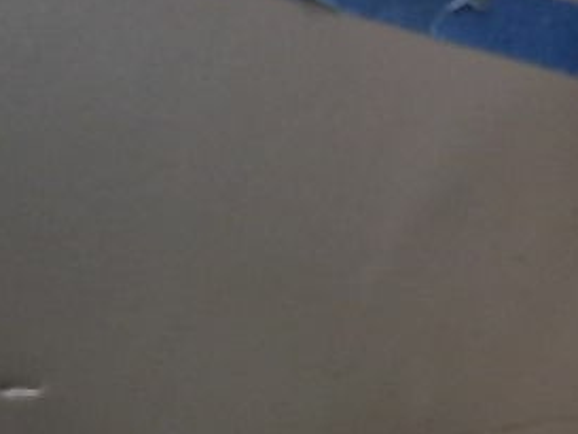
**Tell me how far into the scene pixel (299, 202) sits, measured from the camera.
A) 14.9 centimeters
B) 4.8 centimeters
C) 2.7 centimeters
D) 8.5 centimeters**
A

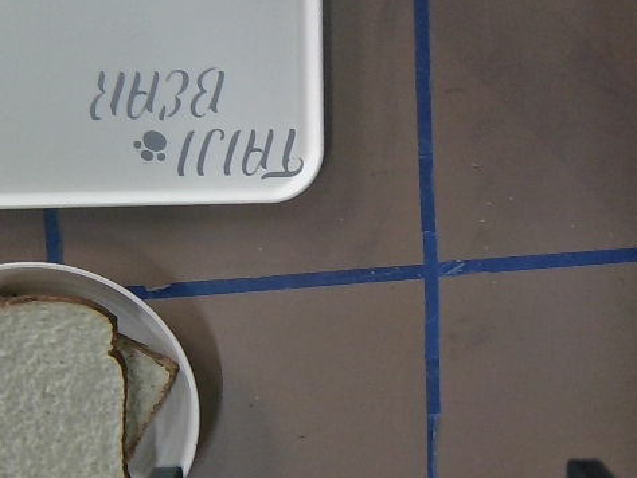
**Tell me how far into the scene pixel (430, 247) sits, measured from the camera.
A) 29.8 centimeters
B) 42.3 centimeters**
B

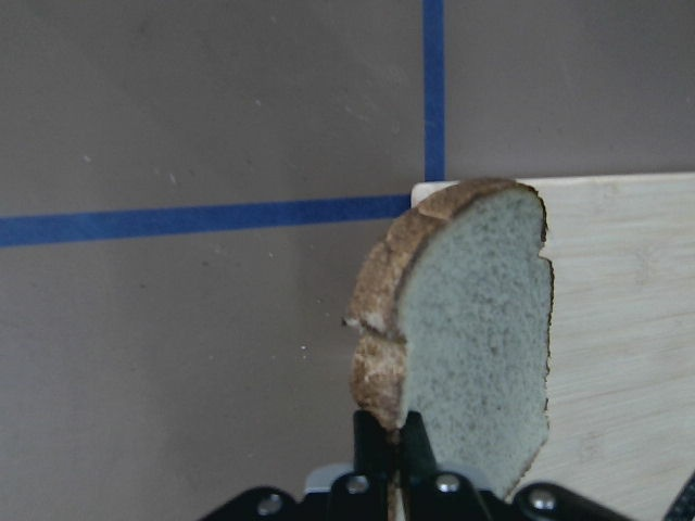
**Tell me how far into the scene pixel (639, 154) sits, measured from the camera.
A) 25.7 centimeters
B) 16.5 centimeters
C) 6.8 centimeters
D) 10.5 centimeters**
A

